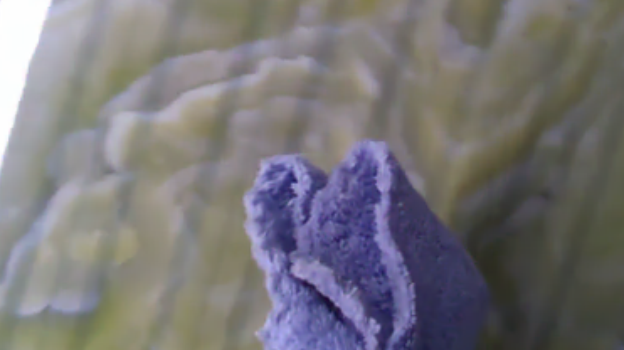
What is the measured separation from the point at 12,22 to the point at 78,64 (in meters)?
0.041

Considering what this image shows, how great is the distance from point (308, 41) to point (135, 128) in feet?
0.342

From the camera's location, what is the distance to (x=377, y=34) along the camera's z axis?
399mm

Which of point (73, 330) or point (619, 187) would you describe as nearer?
point (619, 187)

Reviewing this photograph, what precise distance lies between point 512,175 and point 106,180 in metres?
0.217

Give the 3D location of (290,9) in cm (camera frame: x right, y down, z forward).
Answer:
(-1.1, -8.7, 40.5)

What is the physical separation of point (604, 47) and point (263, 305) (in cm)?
22.6

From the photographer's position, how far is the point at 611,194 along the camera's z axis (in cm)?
38.6

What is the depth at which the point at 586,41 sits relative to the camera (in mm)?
384

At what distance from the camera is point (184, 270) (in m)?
0.420

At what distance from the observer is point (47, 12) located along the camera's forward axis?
42.4 cm

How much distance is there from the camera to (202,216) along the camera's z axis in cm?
41.7

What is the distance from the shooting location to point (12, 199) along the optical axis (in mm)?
431

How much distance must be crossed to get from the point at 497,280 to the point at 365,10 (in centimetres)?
15.9

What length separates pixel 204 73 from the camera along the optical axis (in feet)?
1.356

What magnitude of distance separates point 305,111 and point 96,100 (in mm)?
112

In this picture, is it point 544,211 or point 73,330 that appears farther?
point 73,330

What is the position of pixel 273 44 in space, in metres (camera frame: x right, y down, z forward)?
(-0.020, -0.069, 0.407)

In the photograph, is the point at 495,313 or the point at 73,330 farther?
the point at 73,330

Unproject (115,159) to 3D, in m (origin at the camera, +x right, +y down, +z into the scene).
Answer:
(-0.105, -0.009, 0.422)

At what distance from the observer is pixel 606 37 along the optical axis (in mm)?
382
